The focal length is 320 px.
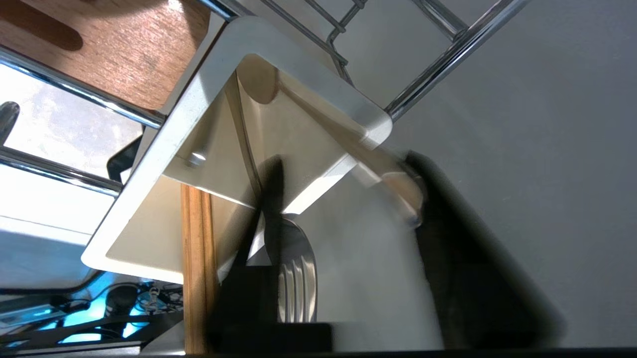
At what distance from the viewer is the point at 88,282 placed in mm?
1150

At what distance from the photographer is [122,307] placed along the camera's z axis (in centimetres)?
122.3

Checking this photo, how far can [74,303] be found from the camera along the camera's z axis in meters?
1.20

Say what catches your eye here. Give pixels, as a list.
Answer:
- slim silver spoon (401, 187)
- white utensil caddy (298, 84)

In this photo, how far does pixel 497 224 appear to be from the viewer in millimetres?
457
